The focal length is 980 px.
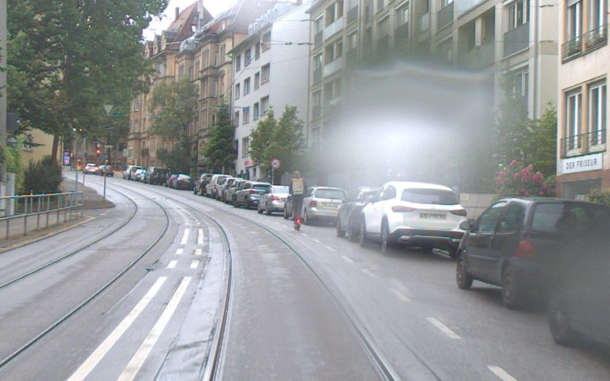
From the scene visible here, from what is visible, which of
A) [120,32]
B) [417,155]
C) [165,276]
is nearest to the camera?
[165,276]

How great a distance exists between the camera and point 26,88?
166 ft

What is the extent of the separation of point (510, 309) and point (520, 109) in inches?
994

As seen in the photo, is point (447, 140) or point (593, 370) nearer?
point (593, 370)

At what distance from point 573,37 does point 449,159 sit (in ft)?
33.3

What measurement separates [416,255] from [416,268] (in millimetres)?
3405

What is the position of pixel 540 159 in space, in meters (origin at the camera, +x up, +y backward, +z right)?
(1.10, -35.90, 8.64)

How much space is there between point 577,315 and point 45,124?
4660 centimetres

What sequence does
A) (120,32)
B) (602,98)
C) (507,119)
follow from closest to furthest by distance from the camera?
(602,98)
(507,119)
(120,32)

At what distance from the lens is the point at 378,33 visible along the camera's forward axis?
62.9 metres

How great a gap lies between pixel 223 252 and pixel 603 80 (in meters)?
12.9

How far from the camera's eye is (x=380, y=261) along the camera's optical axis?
18906 mm

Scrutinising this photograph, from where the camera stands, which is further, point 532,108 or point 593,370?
point 532,108

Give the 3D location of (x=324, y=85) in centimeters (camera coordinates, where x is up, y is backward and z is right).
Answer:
(783, -7615, 156)

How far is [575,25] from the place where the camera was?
97.5 feet

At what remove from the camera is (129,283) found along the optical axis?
46.8 ft

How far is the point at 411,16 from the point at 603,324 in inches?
1876

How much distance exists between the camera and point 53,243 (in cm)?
2242

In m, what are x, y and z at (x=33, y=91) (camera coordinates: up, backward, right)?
(4.99, -51.72, -14.34)

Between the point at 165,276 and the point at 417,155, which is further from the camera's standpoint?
the point at 417,155

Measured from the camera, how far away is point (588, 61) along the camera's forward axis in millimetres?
27721

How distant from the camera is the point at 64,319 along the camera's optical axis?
34.9ft

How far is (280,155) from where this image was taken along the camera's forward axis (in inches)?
2522
